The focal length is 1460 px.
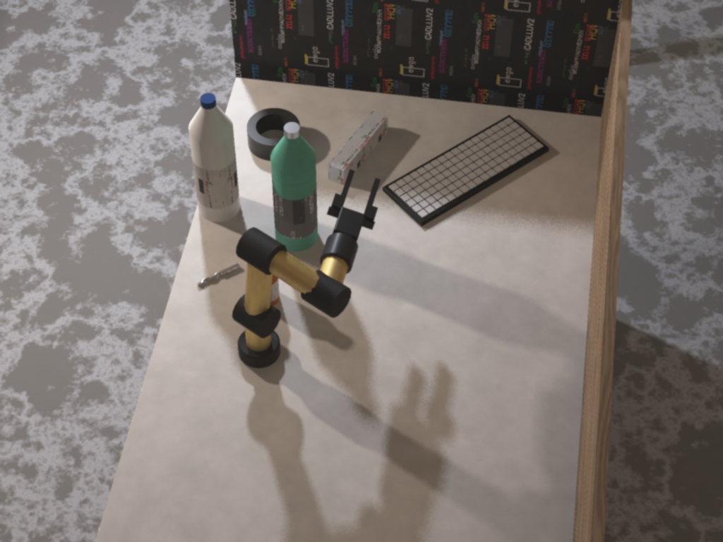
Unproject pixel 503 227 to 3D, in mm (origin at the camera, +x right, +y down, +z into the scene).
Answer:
(294, -90, 3028)

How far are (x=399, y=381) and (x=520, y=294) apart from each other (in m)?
0.32

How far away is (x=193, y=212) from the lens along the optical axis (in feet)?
13.17

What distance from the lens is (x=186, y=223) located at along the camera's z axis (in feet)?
13.08

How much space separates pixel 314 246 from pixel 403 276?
0.20 meters

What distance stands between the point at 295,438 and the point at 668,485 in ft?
3.82

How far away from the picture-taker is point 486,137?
317.4cm

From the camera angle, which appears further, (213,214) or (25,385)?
(25,385)

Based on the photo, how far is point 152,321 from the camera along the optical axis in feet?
12.37

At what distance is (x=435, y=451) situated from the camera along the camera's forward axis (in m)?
2.68

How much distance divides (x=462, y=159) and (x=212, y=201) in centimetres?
54.8

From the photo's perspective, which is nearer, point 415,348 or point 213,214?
point 415,348

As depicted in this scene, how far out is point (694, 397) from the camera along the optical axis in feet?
11.89

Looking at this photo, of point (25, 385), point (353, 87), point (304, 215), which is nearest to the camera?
point (304, 215)

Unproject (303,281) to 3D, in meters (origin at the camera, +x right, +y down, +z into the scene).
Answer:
(-0.103, 0.018, 2.593)

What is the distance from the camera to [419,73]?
3.27m

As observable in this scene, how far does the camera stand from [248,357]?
277.2 cm

